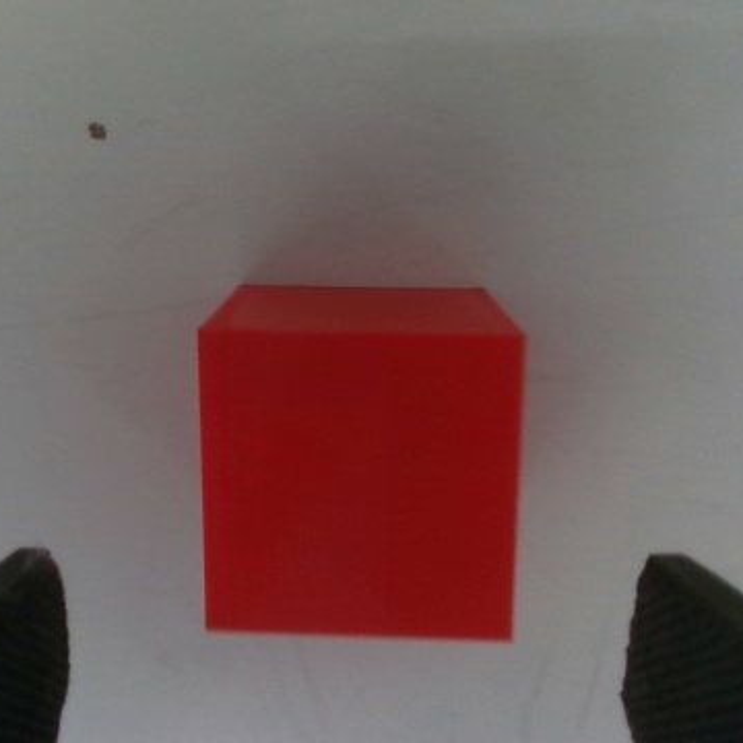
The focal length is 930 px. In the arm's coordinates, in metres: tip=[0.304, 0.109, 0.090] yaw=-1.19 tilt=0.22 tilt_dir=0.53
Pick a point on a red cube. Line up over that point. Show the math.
Red cube: at (360, 459)
Going straight down, the gripper lands at: (342, 580)
Offset right in the image ≈ 0.002 m
Offset up in the image ≈ 0.019 m
Image right, in the arm's axes = (cos(yaw), sin(yaw)) = (cos(-1.19), sin(-1.19)) = (0.372, -0.928)
Image up, in the arm's axes = (-sin(yaw), cos(yaw)) = (0.928, 0.372)
Move = offset right · image right + offset up · image up = 0.002 · (0.372, -0.928) + 0.019 · (0.928, 0.372) = (0.018, 0.005) m
Target = tip + move = (0.304, 0.109) + (0.018, 0.005) = (0.322, 0.114) m
Length of the move = √(0.018² + 0.005²) = 0.019 m
Lined up to begin with (within 0.02 m)? 0.019 < 0.02, so yes
